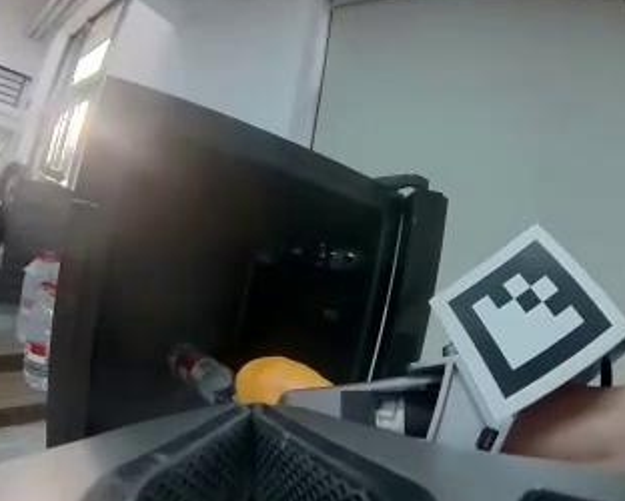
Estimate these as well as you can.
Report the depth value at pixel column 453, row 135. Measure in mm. Somewhere near 1477 millimeters.
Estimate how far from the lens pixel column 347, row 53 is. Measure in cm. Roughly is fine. It's roughly 176 centimeters from the lens.
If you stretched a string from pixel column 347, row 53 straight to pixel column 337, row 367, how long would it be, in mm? approx 1946 millimeters
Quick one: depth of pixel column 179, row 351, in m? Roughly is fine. About 0.54 meters.
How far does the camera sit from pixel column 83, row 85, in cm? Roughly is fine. Its depth is about 348 centimeters.
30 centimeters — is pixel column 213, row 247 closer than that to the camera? No
